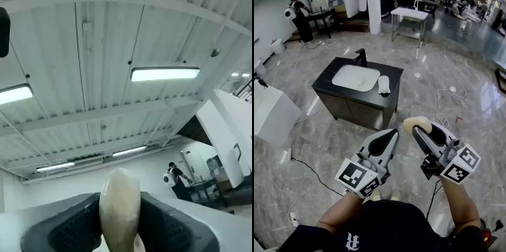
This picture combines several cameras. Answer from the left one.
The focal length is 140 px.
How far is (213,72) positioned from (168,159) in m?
3.850

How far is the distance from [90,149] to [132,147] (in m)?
1.513

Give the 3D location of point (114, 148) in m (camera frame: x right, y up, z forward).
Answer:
(-0.349, -0.691, 4.210)

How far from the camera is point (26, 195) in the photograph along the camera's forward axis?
392.2 cm

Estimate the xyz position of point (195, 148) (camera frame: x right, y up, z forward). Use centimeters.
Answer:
(310.9, -97.6, 569.6)

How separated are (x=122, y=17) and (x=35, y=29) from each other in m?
0.954

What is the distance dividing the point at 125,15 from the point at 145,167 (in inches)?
194.71

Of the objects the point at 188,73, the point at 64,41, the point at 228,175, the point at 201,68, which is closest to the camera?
the point at 64,41

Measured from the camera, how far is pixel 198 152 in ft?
18.323

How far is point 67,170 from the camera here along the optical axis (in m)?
4.524

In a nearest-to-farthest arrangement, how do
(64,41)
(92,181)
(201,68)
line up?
(64,41) < (201,68) < (92,181)

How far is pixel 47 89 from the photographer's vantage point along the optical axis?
1.796 meters

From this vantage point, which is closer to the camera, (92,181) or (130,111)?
(130,111)

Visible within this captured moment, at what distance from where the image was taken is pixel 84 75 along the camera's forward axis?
1830 millimetres

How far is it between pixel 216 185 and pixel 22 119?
4632 millimetres

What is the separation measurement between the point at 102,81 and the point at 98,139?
6.788 feet

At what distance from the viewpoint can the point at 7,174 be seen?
131.32 inches

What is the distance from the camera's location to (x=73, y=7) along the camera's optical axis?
1.045 metres

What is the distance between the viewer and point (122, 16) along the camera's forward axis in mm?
1288

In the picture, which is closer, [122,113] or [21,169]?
[122,113]

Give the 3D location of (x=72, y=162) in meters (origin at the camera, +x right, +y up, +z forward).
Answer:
(-1.644, -1.128, 3.940)

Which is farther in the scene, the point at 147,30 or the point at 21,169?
the point at 21,169

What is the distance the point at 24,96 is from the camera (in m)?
1.365
